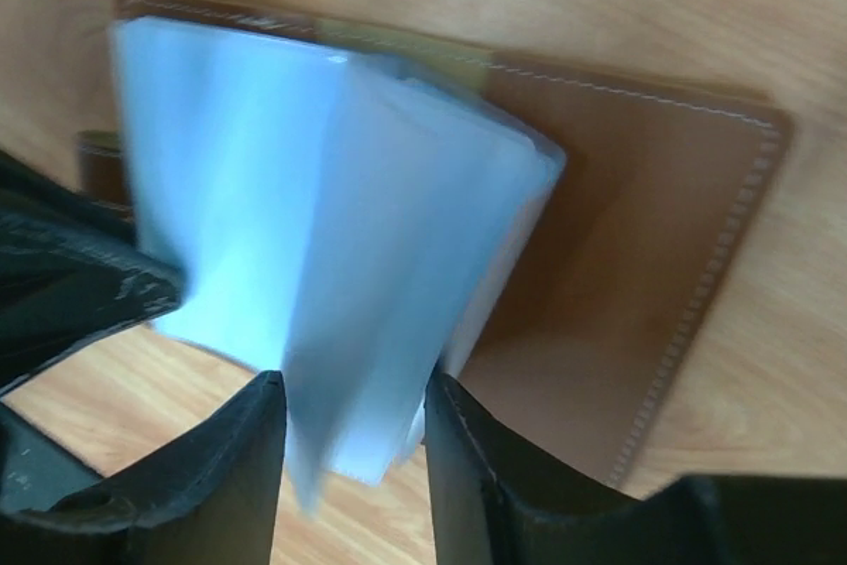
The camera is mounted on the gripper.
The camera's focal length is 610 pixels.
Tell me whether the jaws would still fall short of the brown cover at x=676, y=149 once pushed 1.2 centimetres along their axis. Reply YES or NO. YES
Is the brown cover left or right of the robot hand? right
